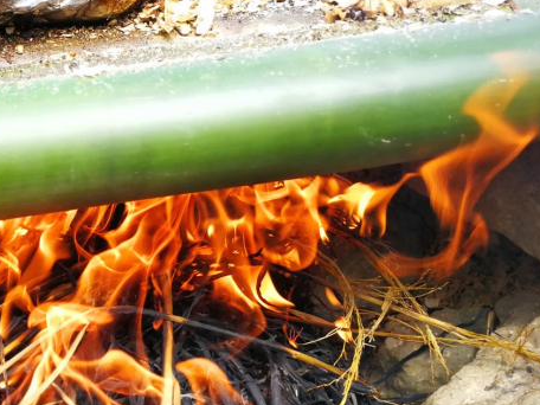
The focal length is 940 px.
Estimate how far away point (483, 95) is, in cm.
41.7
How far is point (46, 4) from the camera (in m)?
0.504
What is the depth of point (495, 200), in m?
0.502
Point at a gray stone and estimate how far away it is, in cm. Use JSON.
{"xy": [424, 359], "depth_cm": 49.2}
